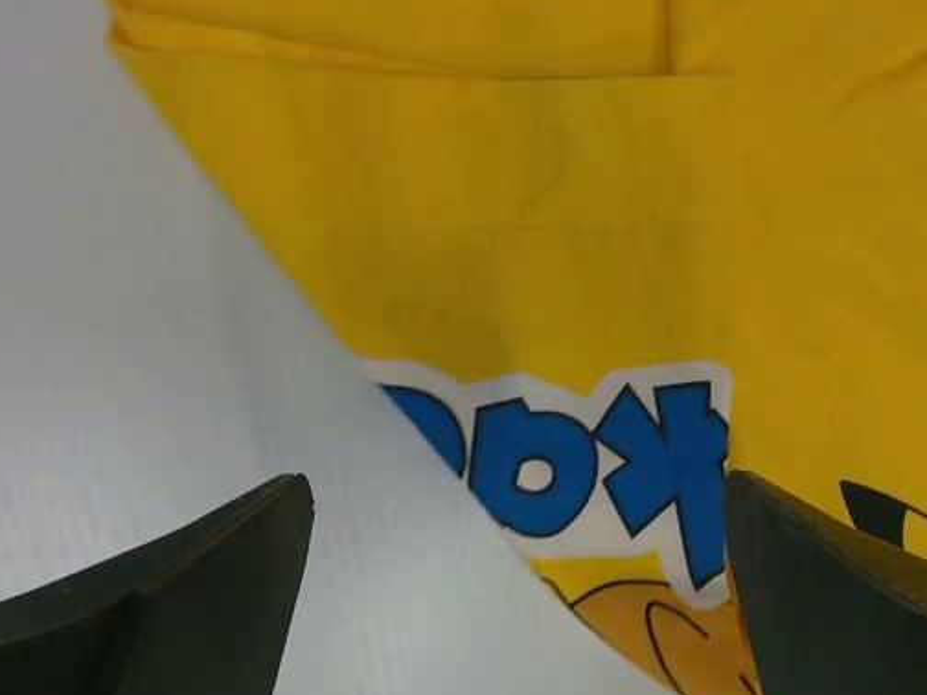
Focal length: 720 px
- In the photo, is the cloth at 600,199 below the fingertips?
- No
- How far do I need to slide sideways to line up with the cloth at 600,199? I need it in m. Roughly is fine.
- Right 0.03 metres
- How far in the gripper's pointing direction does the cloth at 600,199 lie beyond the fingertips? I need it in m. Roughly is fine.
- 0.12 metres
